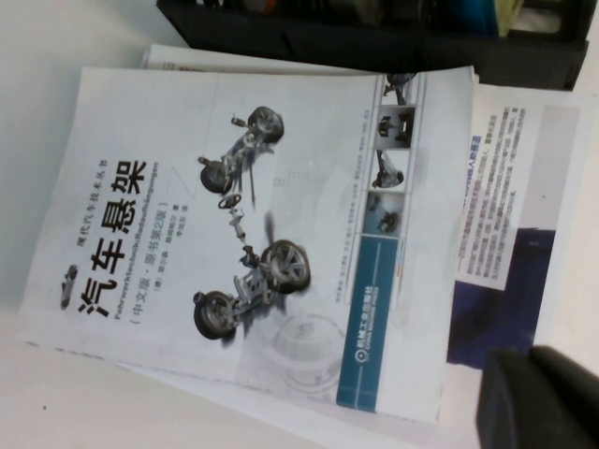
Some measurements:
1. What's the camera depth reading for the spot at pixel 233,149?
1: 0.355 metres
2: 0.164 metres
1
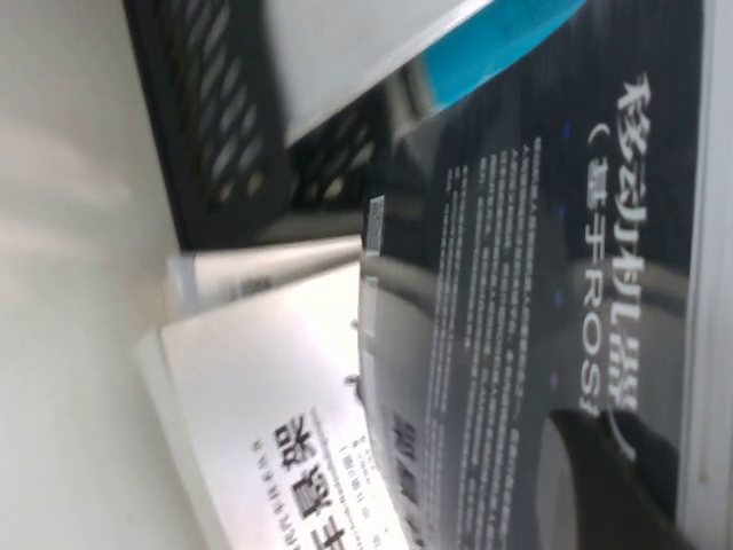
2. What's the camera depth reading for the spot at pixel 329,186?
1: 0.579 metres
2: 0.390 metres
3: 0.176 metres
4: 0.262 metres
2
